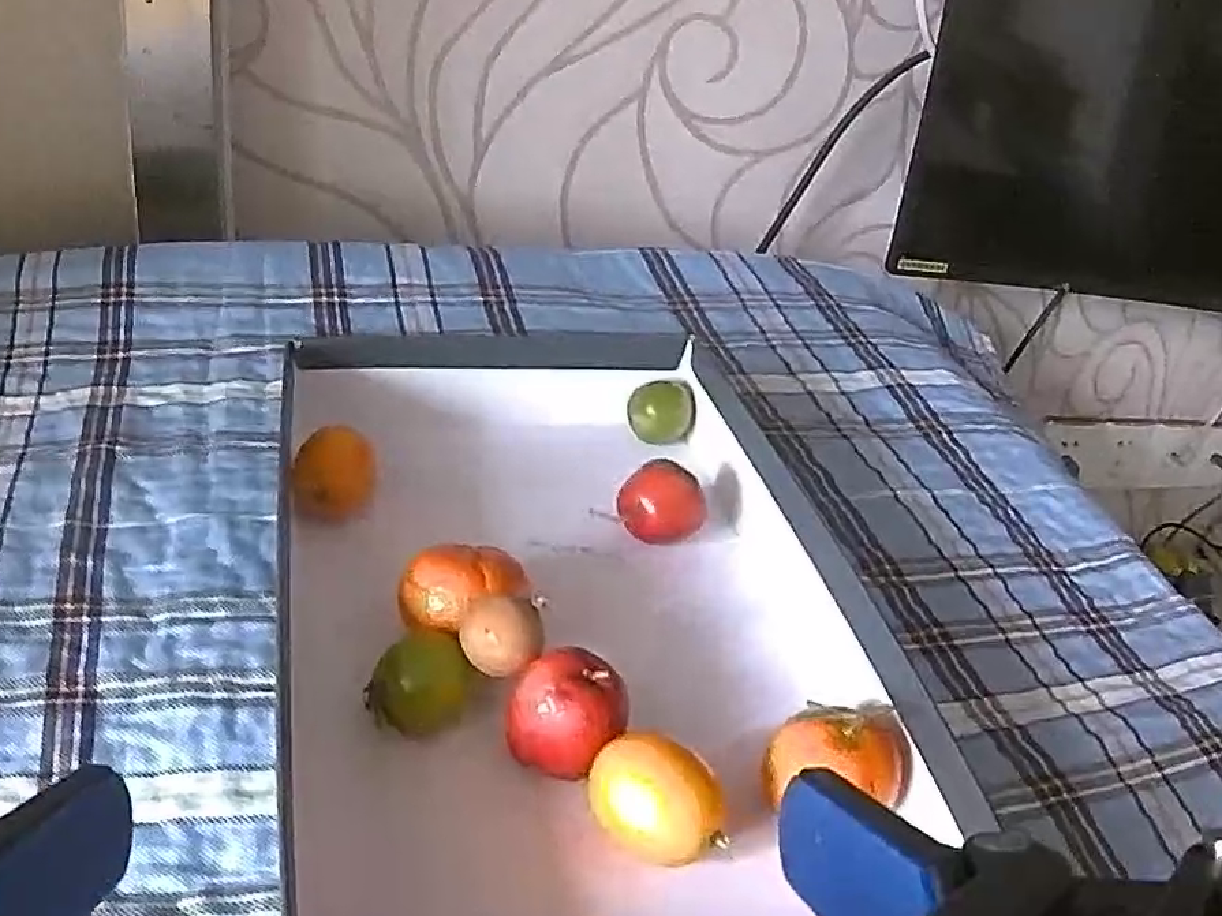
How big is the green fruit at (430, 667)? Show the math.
Actual size ≈ 3.1 cm
Edge pixels: (399, 730), (448, 633)
Size in pixels = √((448 - 399)² + (730 - 633)²) = 109 px
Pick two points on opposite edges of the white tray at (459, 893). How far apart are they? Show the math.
Actual size ≈ 18.7 cm
Edge pixels: (283, 697), (923, 697)
Size in pixels = 923 - 283 = 640 px
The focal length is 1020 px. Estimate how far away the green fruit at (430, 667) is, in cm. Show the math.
Depth = focal length · actual size / size in pixels = 1020 · 3.1 / 109 = 29.0 cm
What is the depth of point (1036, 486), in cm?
42.6
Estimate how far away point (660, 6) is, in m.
0.59
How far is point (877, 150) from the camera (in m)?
0.68
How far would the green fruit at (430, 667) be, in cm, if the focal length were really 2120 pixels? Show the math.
Depth = focal length · actual size / size in pixels = 2120 · 3.1 / 109 = 60.3 cm
